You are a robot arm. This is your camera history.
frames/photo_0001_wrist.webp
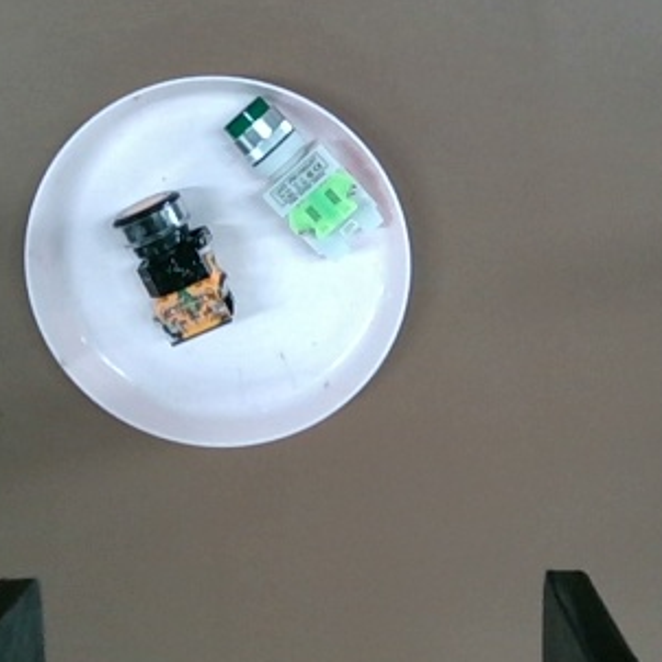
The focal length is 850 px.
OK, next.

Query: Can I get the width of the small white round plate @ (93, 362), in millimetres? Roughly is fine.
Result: 186
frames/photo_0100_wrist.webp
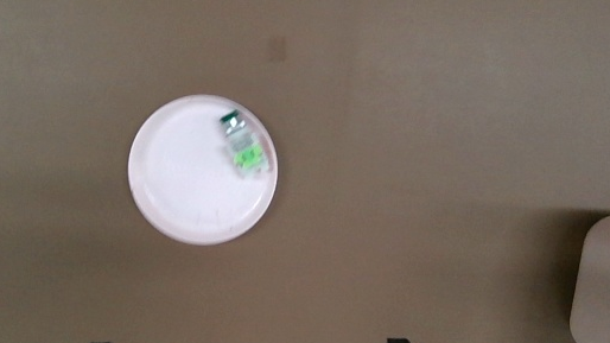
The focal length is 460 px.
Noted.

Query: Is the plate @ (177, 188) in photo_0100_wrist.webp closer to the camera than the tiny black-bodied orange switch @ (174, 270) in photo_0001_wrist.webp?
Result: no
